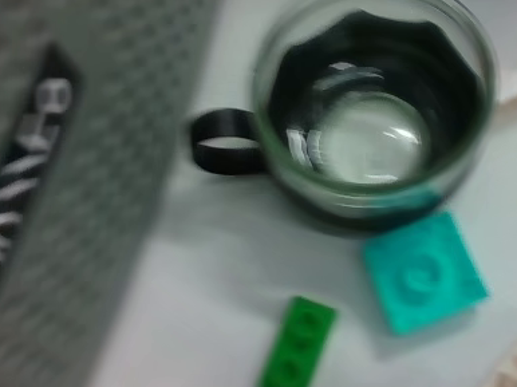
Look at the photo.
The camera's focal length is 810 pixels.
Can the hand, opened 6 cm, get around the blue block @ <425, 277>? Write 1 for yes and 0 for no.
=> 1
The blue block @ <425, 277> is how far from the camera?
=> 26.0 cm
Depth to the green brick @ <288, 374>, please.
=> 25.4 cm
